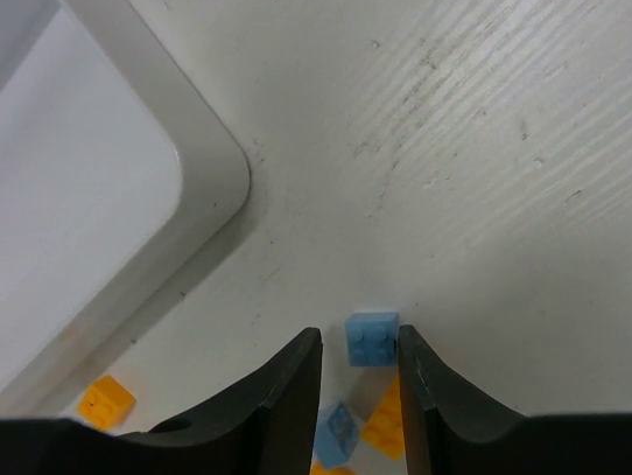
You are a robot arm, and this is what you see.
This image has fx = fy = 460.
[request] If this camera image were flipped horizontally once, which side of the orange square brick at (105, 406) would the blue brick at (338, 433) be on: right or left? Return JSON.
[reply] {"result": "left"}
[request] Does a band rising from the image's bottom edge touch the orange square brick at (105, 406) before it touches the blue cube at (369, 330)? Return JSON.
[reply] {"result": "yes"}
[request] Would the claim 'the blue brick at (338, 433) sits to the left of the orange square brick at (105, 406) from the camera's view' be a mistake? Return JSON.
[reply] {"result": "yes"}
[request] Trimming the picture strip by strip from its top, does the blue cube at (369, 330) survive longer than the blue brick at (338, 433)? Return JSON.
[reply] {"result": "no"}
